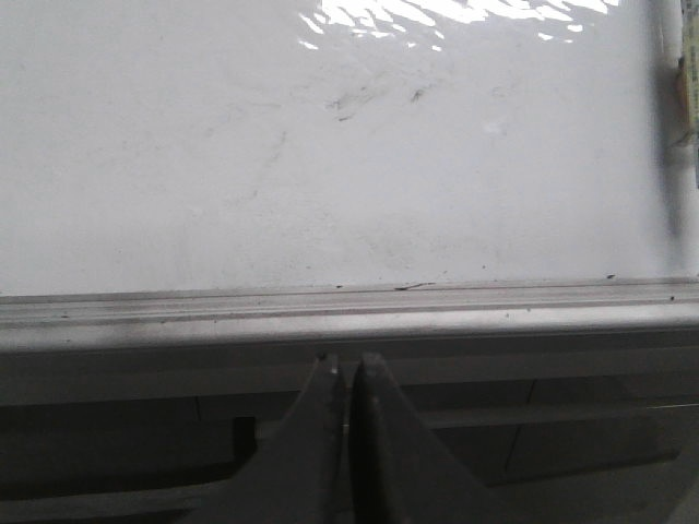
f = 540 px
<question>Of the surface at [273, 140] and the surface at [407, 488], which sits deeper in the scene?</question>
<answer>surface at [273, 140]</answer>
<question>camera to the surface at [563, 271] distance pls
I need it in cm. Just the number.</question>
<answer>22</answer>
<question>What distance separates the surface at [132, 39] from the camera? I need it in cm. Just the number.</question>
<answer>21</answer>
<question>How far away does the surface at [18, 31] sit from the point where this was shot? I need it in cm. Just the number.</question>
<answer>20</answer>
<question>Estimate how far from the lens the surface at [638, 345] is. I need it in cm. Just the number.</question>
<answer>22</answer>
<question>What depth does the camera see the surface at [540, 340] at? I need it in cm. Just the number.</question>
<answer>21</answer>
